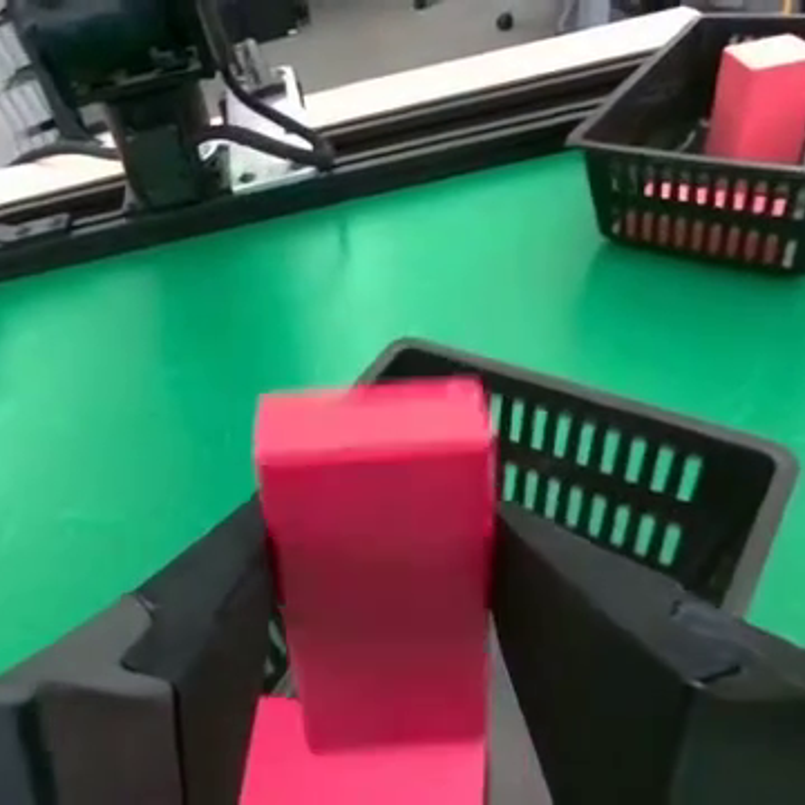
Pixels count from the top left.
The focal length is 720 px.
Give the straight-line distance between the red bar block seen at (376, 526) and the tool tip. 17 millimeters
